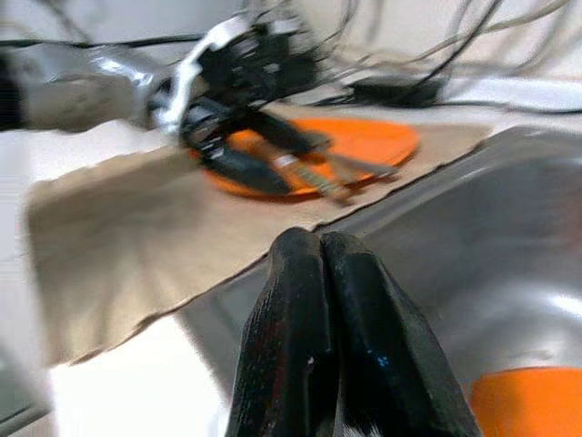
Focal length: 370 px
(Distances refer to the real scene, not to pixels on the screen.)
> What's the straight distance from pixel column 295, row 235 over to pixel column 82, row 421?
14.3 centimetres
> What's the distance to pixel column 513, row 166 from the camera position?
34.1 centimetres
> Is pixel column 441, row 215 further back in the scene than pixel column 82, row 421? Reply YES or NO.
YES
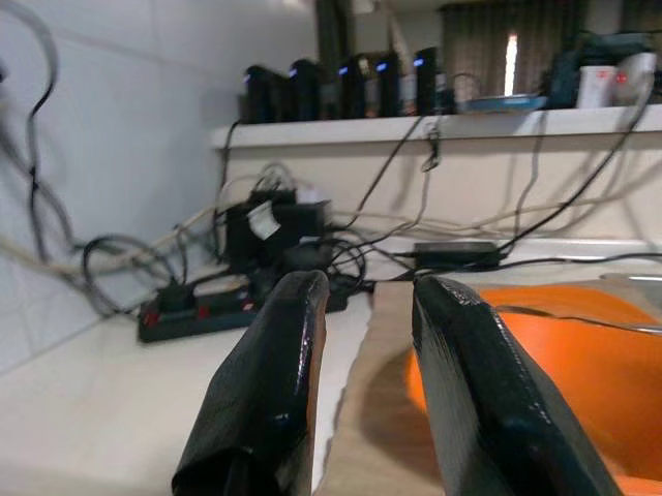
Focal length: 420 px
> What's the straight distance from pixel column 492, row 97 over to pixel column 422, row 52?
18.3 centimetres
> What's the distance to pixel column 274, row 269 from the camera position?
55.7 centimetres
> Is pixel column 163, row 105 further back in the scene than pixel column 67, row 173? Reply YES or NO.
YES
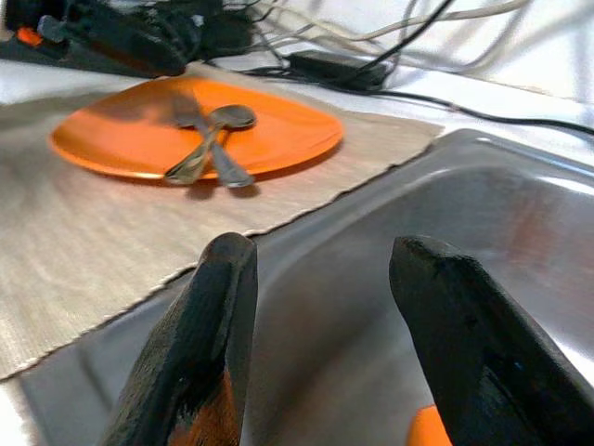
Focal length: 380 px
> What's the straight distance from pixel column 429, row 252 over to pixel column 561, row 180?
29.8 centimetres
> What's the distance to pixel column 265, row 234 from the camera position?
20.9 centimetres
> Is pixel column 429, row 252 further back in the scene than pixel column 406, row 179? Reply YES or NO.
NO
